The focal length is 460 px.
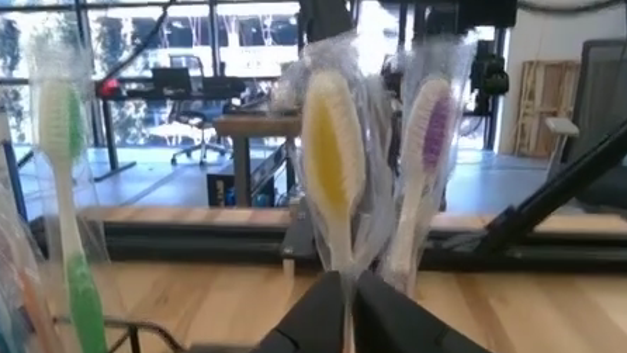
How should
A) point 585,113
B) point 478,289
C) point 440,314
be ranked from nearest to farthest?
1. point 440,314
2. point 478,289
3. point 585,113

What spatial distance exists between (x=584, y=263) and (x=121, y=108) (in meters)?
4.304

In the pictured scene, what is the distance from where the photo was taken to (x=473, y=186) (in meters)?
3.408

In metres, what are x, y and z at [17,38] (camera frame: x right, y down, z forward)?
(-2.907, -1.350, 4.471)

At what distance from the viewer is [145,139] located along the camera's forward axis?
4211 millimetres

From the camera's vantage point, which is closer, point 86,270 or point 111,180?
point 86,270

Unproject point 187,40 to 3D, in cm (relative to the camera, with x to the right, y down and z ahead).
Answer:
(-117.1, -126.2, 428.0)

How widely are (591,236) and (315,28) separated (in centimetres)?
35.3

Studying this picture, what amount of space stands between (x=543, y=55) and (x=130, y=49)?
3757 millimetres

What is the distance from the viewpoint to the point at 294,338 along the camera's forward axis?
7.0 centimetres

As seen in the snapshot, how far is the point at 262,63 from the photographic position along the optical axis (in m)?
4.157

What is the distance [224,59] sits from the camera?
422.1 centimetres

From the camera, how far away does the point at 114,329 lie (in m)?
0.174

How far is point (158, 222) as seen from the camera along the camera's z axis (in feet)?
1.774

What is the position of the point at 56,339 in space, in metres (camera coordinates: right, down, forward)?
(-0.095, 0.061, 0.164)

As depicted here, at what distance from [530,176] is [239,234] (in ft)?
11.860

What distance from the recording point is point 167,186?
145.78 inches

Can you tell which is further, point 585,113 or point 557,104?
point 557,104

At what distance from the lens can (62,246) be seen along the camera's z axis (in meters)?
0.167

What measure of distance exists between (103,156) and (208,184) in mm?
2334

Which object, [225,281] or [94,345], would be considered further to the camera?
[225,281]

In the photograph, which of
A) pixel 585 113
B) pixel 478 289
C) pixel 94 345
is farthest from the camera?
pixel 585 113

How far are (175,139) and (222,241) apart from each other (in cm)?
388.7
